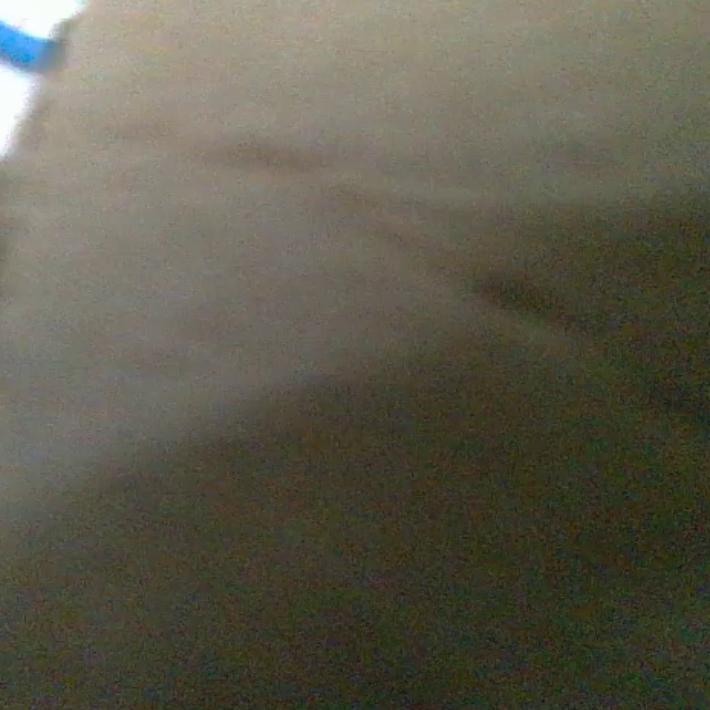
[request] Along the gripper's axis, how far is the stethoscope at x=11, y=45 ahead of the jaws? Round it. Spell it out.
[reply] Fourteen centimetres
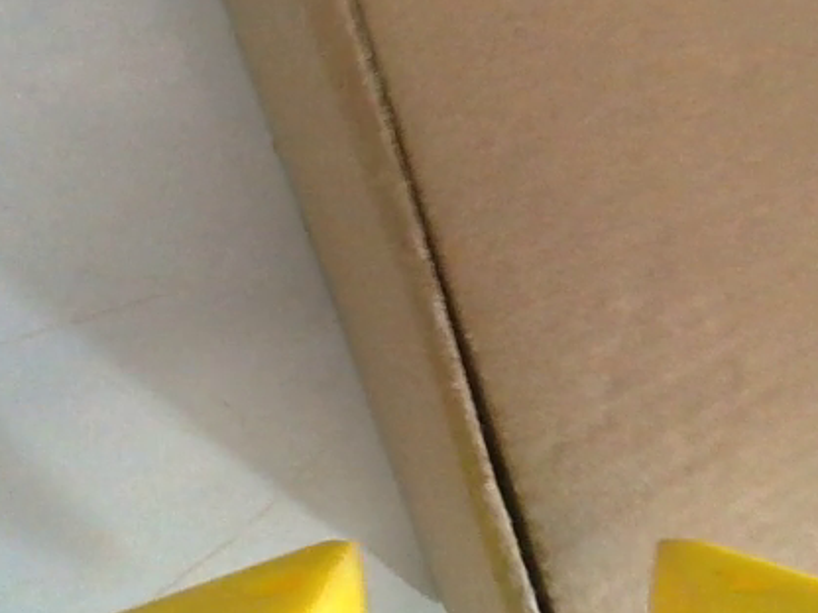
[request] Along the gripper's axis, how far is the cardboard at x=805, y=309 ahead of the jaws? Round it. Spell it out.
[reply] Three centimetres
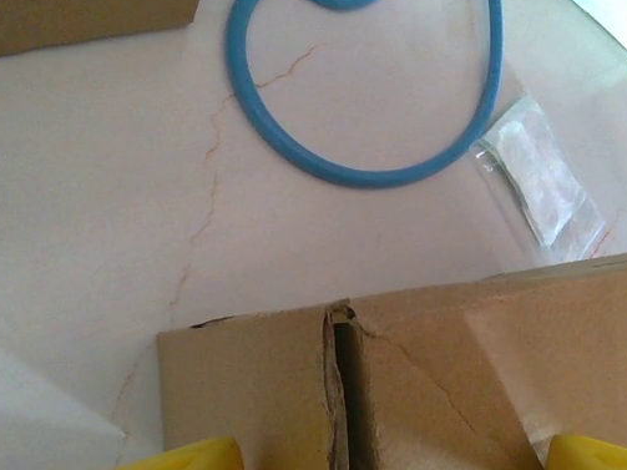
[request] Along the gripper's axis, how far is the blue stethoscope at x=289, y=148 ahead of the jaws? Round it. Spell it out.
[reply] Sixteen centimetres
